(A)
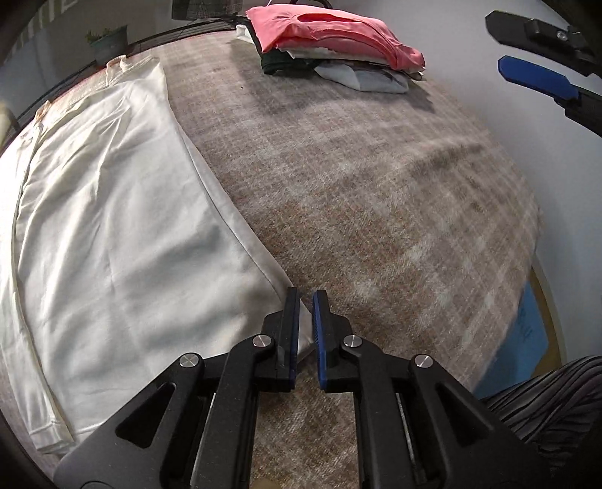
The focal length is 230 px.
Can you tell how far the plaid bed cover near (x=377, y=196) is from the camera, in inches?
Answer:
6.9
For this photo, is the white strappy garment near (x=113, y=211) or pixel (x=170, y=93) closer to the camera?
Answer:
white strappy garment near (x=113, y=211)
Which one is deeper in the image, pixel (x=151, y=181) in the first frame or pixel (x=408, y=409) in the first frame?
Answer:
pixel (x=151, y=181) in the first frame
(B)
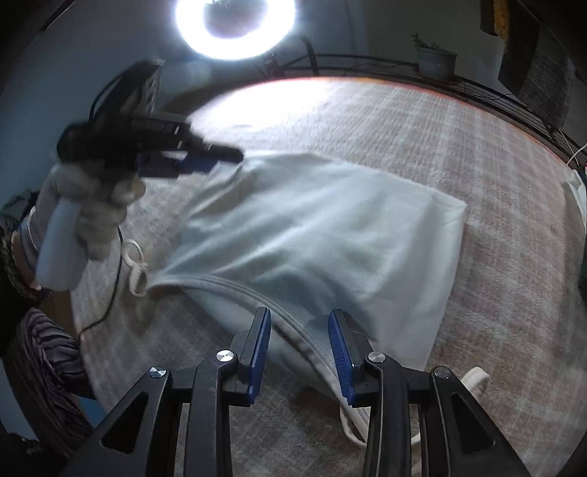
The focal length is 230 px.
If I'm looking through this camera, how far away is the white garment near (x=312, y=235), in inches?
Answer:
5.5
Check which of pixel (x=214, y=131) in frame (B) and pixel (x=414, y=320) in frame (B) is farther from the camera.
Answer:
pixel (x=214, y=131) in frame (B)
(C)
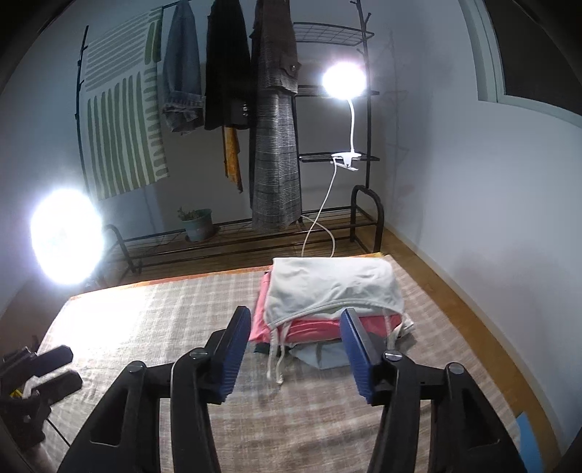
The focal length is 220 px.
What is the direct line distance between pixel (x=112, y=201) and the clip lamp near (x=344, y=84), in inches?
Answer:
64.8
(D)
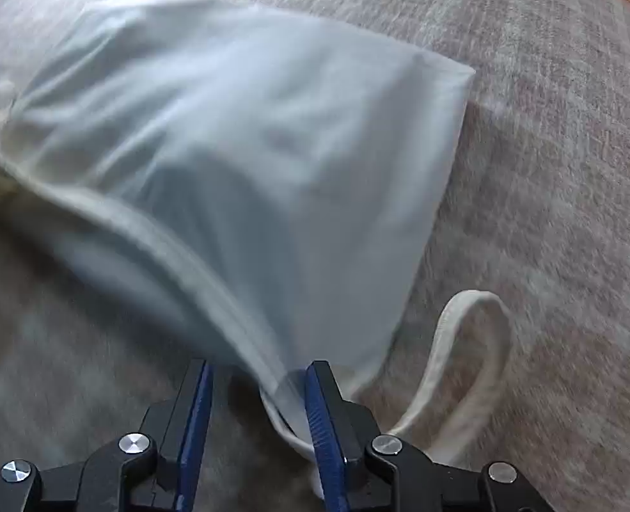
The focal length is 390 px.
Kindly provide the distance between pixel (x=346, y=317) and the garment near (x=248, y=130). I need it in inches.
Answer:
2.9
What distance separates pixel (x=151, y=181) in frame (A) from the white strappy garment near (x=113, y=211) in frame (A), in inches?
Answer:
1.4
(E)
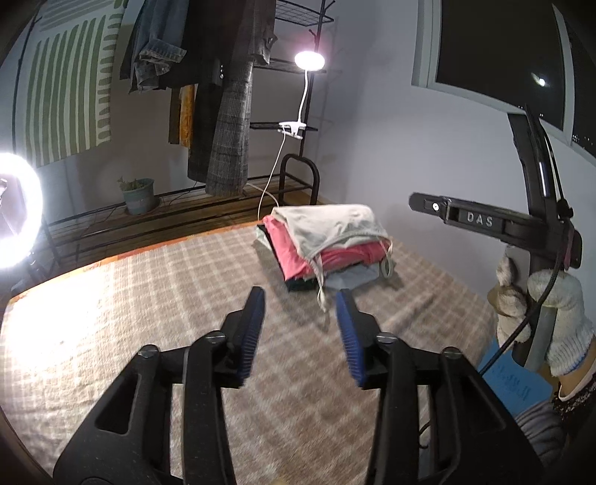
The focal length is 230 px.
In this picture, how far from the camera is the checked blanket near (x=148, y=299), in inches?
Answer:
13.7
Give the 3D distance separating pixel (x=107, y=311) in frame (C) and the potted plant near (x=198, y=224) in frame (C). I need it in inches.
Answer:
22.1
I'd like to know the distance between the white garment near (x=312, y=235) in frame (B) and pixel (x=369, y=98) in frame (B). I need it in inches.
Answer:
10.3
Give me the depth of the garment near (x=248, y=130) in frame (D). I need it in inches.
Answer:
5.4
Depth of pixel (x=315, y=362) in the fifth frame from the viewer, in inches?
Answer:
11.8
